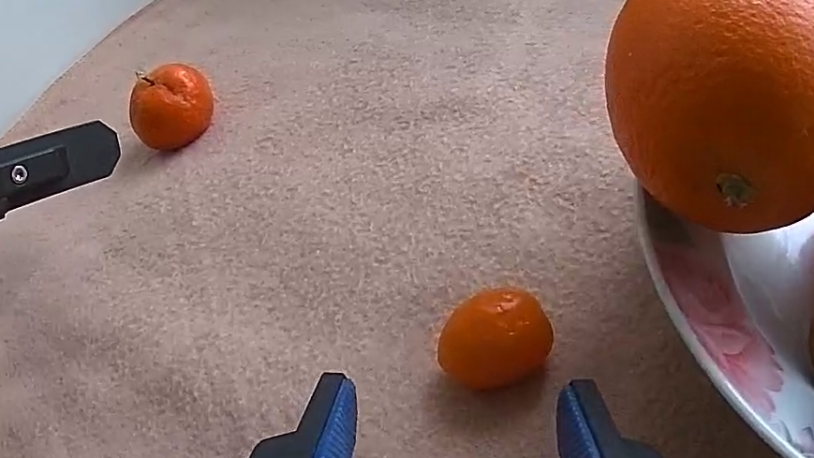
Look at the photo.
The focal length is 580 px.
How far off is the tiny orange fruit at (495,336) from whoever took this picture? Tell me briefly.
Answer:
Roughly 13.7 centimetres.
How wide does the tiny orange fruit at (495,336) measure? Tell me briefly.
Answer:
About 2.9 centimetres.
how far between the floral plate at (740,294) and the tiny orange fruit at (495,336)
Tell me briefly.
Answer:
Close to 6.2 centimetres.
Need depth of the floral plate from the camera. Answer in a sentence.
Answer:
The floral plate sits about 13.1 centimetres away.
